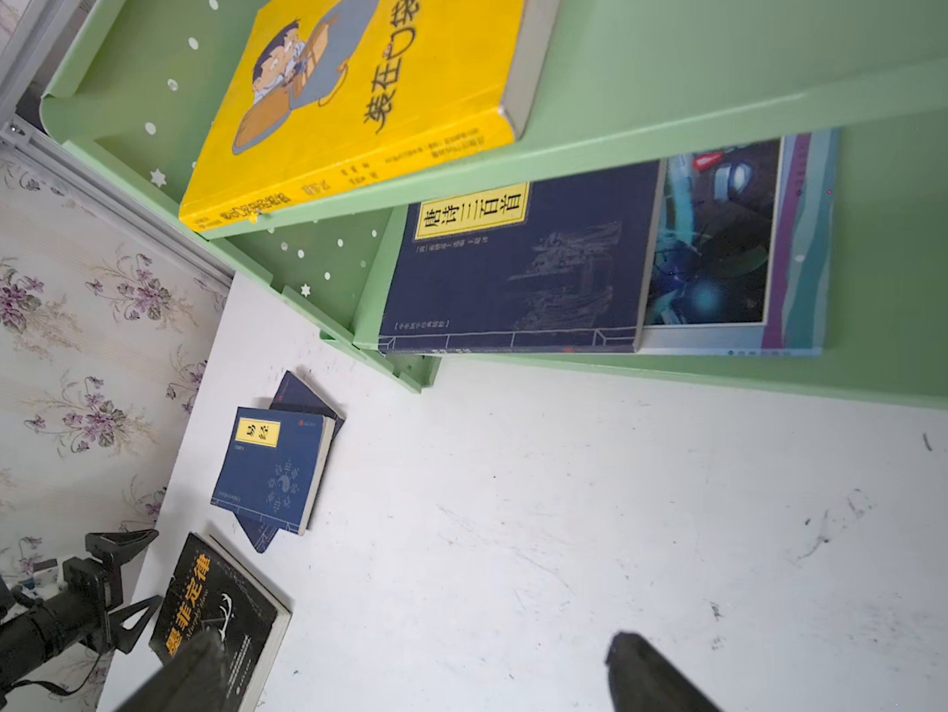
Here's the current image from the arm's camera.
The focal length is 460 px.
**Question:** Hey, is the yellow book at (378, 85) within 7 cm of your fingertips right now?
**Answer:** no

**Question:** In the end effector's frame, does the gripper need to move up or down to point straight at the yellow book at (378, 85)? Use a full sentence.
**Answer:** In the gripper's own frame, the vertical direction toward the yellow book at (378, 85) is up.

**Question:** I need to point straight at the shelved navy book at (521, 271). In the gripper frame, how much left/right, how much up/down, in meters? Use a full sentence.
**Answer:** To line the gripper up with the shelved navy book at (521, 271) in its own frame, it should move 0.075 m right and 0.022 m up.

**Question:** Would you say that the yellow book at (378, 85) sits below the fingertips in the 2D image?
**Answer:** No.

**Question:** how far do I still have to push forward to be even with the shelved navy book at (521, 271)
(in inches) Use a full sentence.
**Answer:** In the pointing direction, the distance still to close between the jaws and the shelved navy book at (521, 271) is 9.2 in.

